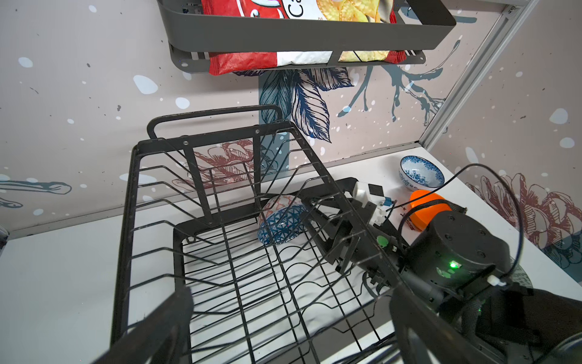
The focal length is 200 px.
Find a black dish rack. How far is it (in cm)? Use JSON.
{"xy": [283, 306], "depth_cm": 34.9}
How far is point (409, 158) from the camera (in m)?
0.613
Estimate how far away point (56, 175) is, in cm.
38.7
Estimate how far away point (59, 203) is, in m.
0.423
